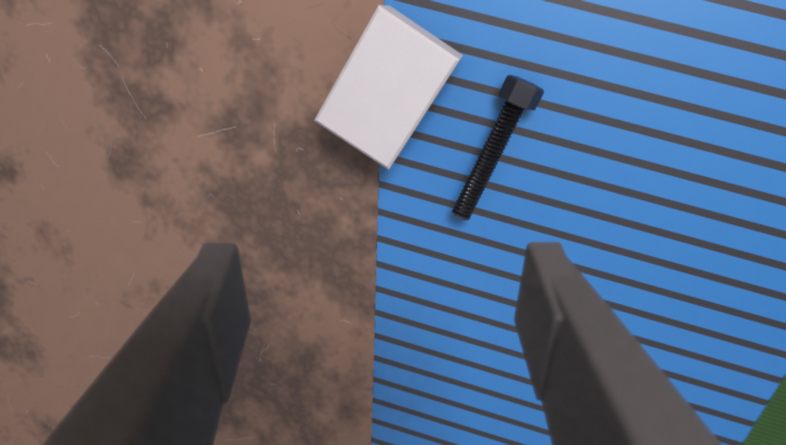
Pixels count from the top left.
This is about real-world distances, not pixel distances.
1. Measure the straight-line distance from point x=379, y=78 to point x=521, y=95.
4.9 centimeters
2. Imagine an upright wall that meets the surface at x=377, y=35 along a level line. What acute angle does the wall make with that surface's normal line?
0°
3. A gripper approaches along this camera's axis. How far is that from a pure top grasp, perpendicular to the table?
23°
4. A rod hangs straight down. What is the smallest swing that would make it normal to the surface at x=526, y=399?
0°
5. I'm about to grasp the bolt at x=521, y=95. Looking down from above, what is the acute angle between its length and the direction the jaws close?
68°
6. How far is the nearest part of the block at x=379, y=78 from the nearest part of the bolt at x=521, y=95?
1.7 centimeters
